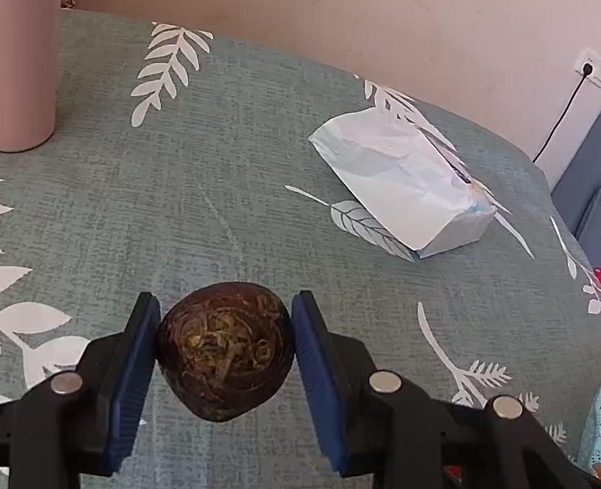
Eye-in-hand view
true distance the spot at (419, 333) to the spot at (169, 79) - 30.1 centimeters
the spot at (23, 38) z distance from camera - 19.1 centimeters
Euclidean the spot at (523, 186)–the spot at (23, 38) - 54.5 centimeters
the spot at (523, 186) compared to the spot at (169, 79), nearer - the spot at (169, 79)
